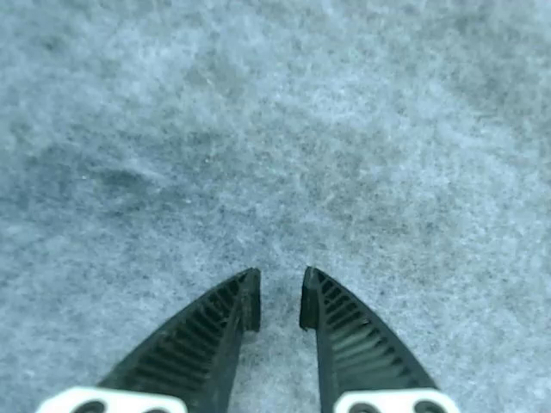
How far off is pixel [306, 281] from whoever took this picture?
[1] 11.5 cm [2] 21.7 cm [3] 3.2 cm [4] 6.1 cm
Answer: [1] 11.5 cm
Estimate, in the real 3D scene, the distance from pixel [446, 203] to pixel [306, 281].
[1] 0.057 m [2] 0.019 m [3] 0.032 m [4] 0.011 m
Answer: [1] 0.057 m
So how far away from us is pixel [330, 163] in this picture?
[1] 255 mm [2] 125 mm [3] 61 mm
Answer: [2] 125 mm
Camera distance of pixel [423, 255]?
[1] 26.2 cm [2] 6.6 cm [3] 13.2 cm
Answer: [3] 13.2 cm
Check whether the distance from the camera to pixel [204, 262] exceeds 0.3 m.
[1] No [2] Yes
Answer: [1] No
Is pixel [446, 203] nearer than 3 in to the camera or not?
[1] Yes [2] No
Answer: [2] No
